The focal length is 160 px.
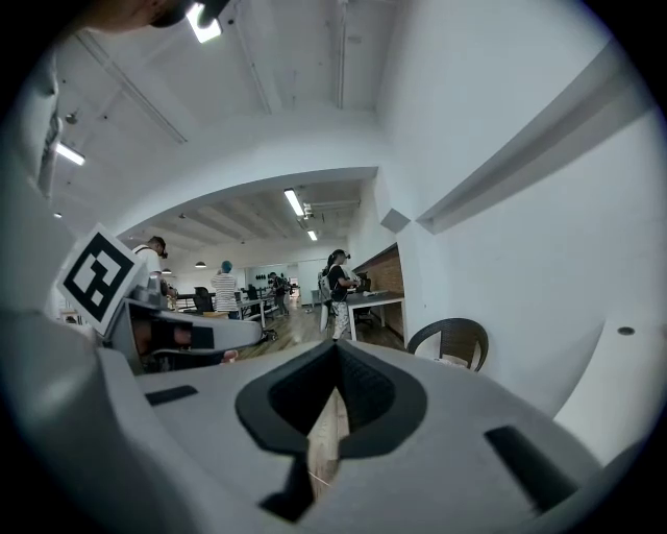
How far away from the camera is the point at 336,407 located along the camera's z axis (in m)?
1.02

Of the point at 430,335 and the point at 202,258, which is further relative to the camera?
the point at 202,258

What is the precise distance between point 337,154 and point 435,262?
4.623ft

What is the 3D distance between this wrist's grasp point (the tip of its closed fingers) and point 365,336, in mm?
2898

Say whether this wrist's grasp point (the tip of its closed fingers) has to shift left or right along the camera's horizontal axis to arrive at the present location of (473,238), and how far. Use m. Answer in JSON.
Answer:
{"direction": "right", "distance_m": 0.884}

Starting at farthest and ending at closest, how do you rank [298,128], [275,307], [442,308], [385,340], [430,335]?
[275,307], [385,340], [298,128], [442,308], [430,335]

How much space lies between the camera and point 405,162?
1.20 metres

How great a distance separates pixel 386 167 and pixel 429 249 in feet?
2.87

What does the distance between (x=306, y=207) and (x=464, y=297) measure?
338.3 cm

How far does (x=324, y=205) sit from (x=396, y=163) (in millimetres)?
2370

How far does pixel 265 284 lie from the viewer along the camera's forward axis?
551.8 centimetres

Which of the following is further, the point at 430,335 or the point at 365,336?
the point at 365,336

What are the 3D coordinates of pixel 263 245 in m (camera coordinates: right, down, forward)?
(-2.742, -0.636, 5.647)

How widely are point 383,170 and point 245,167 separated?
1468mm

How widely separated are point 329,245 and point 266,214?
8.082ft

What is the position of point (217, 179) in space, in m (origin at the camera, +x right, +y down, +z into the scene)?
(-1.365, -0.955, 1.441)

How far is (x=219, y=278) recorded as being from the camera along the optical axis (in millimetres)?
2484

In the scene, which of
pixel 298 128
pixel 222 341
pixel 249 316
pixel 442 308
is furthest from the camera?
pixel 249 316

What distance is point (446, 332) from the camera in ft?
3.07

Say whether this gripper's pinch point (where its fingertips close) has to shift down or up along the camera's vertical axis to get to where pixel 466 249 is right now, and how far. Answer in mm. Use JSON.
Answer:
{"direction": "up", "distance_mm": 137}

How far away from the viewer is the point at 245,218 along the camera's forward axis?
181.63 inches

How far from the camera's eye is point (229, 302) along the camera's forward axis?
248.9 cm

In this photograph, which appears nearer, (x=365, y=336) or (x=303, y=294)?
(x=365, y=336)

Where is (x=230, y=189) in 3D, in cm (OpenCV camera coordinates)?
(-115.8, -81.2, 146.3)

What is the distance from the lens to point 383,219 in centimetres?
157.0

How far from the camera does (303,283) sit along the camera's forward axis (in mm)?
5557

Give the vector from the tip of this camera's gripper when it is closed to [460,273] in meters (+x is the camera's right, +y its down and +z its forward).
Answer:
(0.907, 0.030, 0.847)
